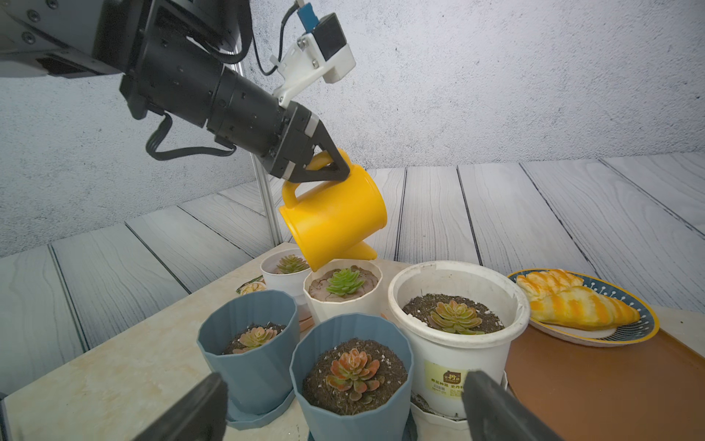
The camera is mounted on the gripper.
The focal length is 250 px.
The estimated depth of the yellow can located at (335, 217) from the camera is 303 millimetres.
The range from the camera to the spot at pixel (533, 45) is 459 millimetres.
The depth of the cream pot located at (344, 305) is 357 millimetres.
Between the spot at pixel (90, 255) and the spot at pixel (266, 189), the one closer to the camera is the spot at pixel (90, 255).
Relative to the camera, the spot at pixel (396, 18) sits at a depth of 557 millimetres.
Relative to the camera, the spot at pixel (207, 391) sits at a depth of 80 millimetres.
